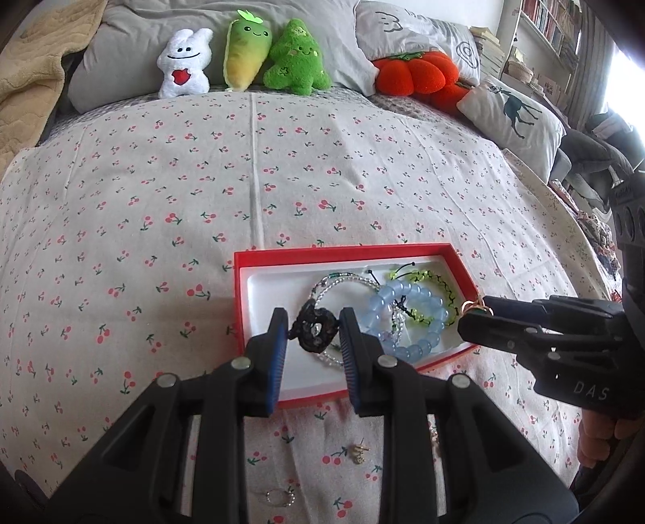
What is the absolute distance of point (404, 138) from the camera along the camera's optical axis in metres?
0.39

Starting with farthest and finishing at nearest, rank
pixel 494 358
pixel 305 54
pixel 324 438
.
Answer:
pixel 305 54
pixel 494 358
pixel 324 438

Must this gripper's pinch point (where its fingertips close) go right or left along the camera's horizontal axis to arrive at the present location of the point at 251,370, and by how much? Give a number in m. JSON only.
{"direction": "left", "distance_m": 0.020}

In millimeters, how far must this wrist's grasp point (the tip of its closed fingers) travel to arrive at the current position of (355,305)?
44

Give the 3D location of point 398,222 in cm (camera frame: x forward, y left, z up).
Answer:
(26.3, -9.7, 3.5)

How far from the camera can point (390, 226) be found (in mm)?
257

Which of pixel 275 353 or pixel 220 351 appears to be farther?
pixel 220 351

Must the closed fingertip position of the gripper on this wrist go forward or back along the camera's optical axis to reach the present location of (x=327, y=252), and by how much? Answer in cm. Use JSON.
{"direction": "forward", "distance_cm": 3.5}

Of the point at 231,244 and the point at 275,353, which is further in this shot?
the point at 231,244

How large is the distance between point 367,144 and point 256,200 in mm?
211

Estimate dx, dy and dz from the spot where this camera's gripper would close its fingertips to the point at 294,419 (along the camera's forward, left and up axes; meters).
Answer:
(0.006, 0.011, -0.074)

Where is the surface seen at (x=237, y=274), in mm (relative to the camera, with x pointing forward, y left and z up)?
(139, 43, -12)

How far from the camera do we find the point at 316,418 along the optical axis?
14.0 centimetres

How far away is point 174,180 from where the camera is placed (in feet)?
0.82

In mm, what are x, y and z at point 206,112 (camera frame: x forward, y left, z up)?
(301, 156, 209)

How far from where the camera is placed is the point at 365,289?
0.566ft

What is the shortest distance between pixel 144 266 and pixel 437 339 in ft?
0.79

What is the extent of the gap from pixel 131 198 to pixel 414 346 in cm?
30.3

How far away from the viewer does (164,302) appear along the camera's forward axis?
16.5 cm

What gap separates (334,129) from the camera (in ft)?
1.10

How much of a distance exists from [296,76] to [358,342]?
0.56 metres

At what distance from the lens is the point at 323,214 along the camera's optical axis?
25.0 cm

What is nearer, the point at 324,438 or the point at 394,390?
the point at 394,390

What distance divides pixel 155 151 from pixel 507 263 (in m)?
0.51

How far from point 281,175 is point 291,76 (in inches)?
13.15

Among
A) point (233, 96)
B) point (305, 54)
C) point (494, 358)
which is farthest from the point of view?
point (305, 54)

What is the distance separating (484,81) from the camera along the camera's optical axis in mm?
599
